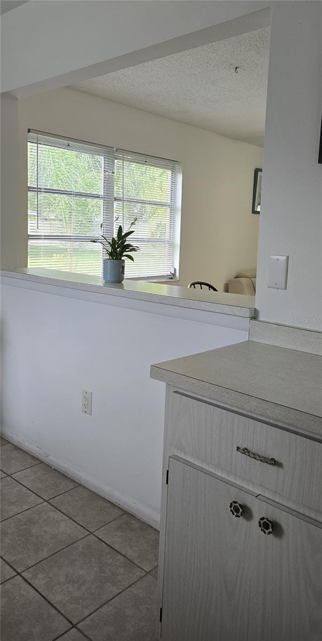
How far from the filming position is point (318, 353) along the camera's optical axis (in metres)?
1.58

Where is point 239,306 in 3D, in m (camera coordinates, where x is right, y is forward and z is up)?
(0.27, 1.78, 0.05)

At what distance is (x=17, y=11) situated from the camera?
2656 mm

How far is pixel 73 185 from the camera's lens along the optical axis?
14.4 ft

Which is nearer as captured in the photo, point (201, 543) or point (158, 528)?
point (201, 543)

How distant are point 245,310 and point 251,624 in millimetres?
929

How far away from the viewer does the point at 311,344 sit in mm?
1589

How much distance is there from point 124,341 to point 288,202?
0.94 meters

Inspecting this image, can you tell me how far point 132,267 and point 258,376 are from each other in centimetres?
392

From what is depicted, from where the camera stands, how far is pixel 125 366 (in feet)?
7.31

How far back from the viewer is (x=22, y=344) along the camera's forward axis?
2.85 meters

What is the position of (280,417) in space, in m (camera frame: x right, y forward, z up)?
(0.25, 1.09, -0.21)

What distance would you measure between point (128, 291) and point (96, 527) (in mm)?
989

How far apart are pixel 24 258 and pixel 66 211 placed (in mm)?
765

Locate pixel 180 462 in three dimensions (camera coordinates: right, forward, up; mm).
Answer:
(51, 1333, -369)

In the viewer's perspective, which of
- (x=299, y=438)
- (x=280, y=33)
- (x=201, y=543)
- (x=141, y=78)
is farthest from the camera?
(x=141, y=78)

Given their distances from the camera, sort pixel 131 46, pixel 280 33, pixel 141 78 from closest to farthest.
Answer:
pixel 280 33, pixel 131 46, pixel 141 78

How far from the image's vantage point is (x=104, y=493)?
239 centimetres

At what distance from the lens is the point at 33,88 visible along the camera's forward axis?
268 cm

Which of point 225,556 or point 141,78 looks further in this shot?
point 141,78

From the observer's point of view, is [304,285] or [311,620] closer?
[311,620]

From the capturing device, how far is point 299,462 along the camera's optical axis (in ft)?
3.53

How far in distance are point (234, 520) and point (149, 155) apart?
4333mm
